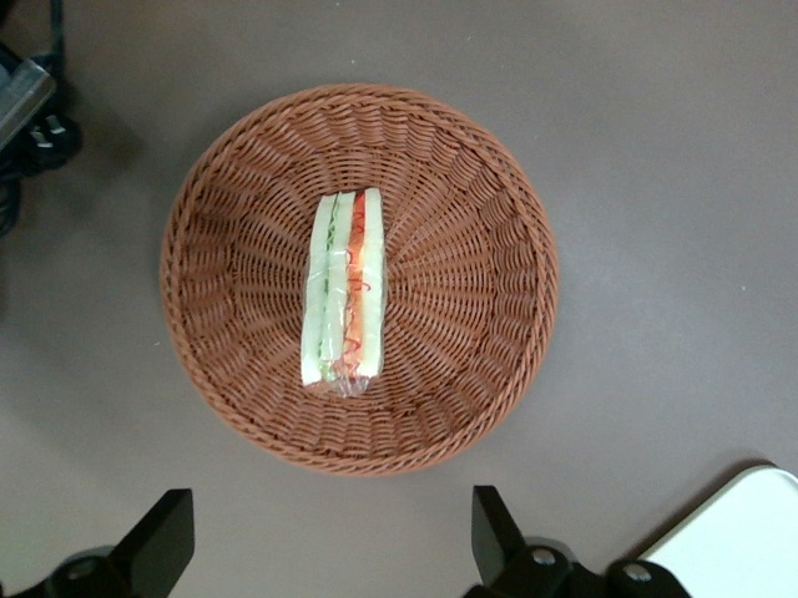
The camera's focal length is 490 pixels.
the basket at pixel (x=469, y=243) how wide
(Unit: mm)
Answer:
about 289 millimeters
What's the range from the camera to the basket at pixel (x=469, y=243)? (Unit: mm)
Answer:
about 383 millimeters
